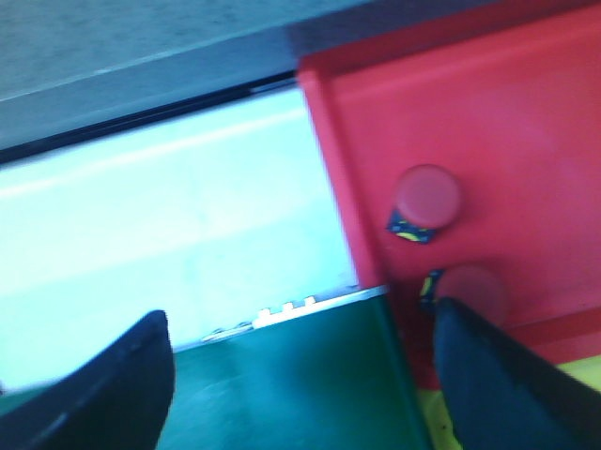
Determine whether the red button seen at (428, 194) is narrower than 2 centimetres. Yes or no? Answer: no
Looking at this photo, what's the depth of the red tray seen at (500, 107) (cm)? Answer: It's roughly 33.9 centimetres from the lens.
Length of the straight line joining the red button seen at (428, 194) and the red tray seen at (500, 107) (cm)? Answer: About 12.9 centimetres, straight-line.
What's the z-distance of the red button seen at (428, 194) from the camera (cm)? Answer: Depth: 25.7 centimetres.
